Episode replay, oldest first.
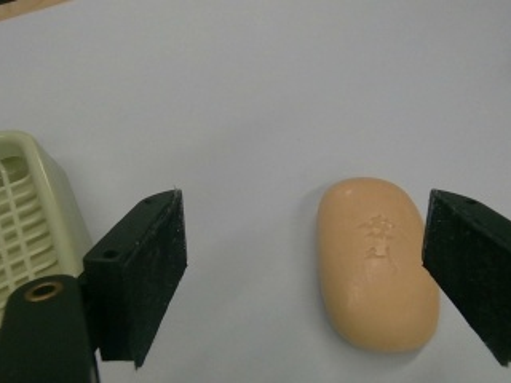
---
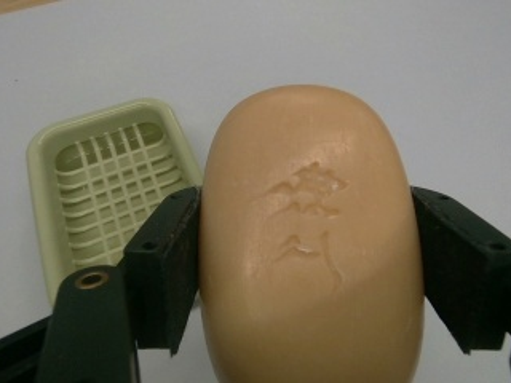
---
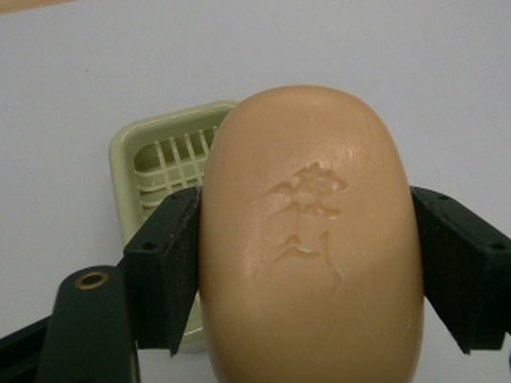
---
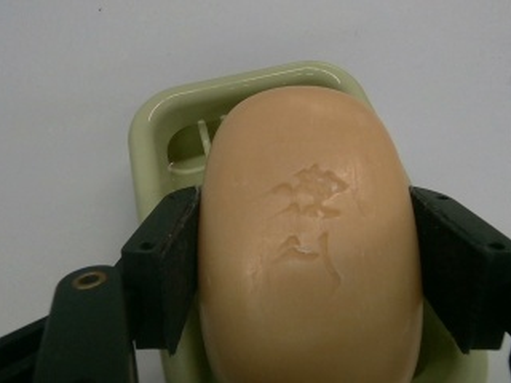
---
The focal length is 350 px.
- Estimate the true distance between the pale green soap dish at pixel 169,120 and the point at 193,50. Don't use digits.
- Three inches
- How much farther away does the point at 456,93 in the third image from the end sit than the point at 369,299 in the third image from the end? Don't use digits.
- Eight inches
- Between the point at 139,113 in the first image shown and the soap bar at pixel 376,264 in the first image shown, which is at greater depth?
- The point at 139,113 in the first image shown
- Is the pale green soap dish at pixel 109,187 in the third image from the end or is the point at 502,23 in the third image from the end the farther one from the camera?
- The point at 502,23 in the third image from the end
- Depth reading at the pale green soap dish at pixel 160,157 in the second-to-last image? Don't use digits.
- Eight inches
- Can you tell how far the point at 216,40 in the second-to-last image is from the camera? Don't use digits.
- Eleven inches
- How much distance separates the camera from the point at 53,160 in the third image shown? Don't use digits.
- Nine inches
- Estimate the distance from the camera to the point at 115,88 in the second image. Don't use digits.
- Ten inches
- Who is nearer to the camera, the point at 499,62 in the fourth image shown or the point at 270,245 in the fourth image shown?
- The point at 270,245 in the fourth image shown
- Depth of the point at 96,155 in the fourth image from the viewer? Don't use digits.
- Six inches
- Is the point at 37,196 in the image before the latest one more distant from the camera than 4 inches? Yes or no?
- Yes
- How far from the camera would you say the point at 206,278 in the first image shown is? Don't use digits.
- Seven inches
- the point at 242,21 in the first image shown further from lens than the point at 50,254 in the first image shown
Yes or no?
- Yes
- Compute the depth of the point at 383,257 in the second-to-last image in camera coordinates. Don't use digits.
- Three inches
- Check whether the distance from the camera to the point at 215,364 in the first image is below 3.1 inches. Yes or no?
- No
